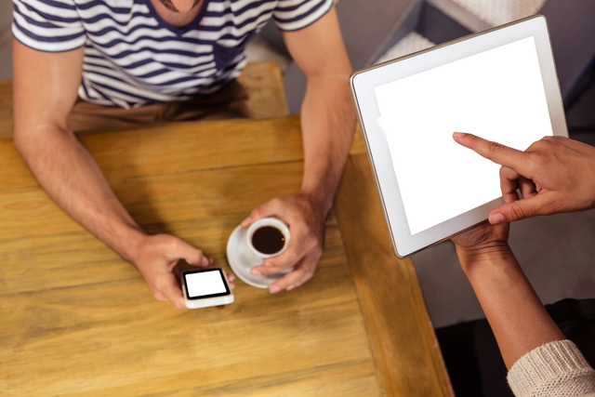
[request] Could you tell me how far apart the espresso cup near <268, 237> and the khaki pants near <163, 110> really are in mm?
[reply] Estimated: 393mm.
[request] how much further back is the khaki pants near <163, 110> compared to the phone held in hand near <205, 288>
(Unit: mm)
[reply] 296mm, approximately.
[request] Distance, the phone held in hand near <205, 288> to the white tablet near <448, 102> in mm?
[reply] That's roughly 377mm.
